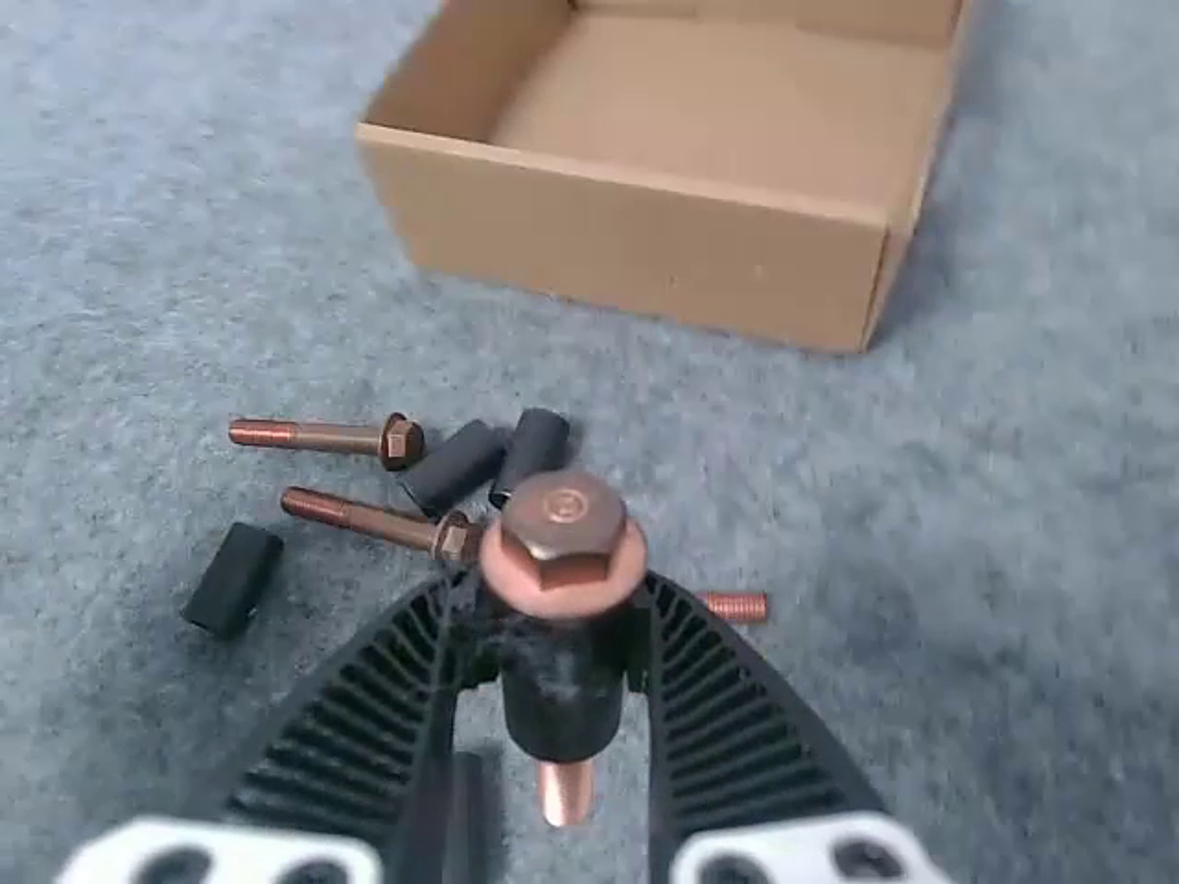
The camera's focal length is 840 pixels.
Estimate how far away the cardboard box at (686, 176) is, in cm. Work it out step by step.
True size ≈ 18.8 cm
Edge pixels: (371, 176), (929, 176)
Size in the image = 929 - 371 = 558 px
Distance from the camera = focal length · true size / size in the image = 840 · 18.8 / 558 = 28.3 cm
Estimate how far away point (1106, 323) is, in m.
0.288
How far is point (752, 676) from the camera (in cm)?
10.1
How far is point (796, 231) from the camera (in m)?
0.248
